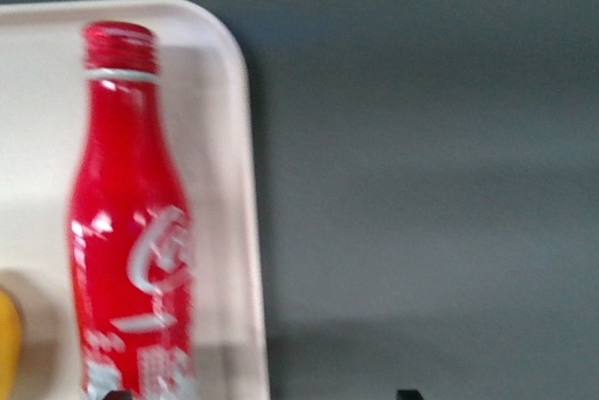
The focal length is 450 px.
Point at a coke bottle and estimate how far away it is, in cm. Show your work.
Location: (129, 227)
Opposite edges: (69, 246), (190, 243)
Size in the image = √((190 − 69)² + (246 − 243)²) = 121 px
Actual size ≈ 4.7 cm
Depth = focal length × actual size / size in the image = 450 × 4.7 / 121 = 17.5 cm
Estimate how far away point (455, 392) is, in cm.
24.6
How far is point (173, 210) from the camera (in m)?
0.181
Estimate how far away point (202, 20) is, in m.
0.199
